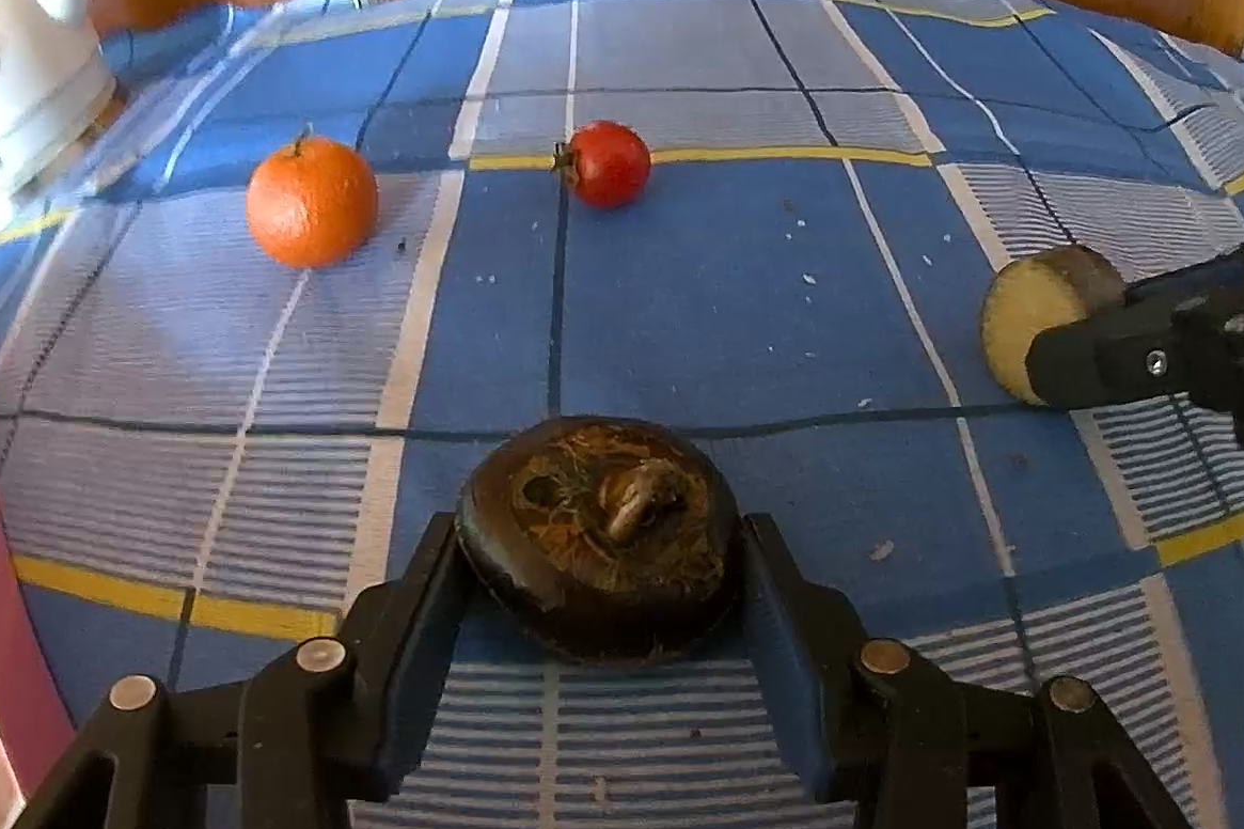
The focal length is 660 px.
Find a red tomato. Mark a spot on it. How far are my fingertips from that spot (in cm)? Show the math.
Where the fingertips would meet: at (598, 529), depth ≈ 13.1 cm
Red tomato: at (608, 163), depth ≈ 18.4 cm
Ahead = object depth − fingertip depth = 18.4 − 13.1 = 5.3 cm
Right of the fingertips ≈ 0.3 cm
Down from the fingertips ≈ -9.1 cm
Straight-line distance = √(ahead² + right² + down²) = √(5.3² + 0.3² + (-9.1)²) = 10.5 cm
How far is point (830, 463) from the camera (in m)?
0.135
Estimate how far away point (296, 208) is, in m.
0.163
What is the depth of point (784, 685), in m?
0.079
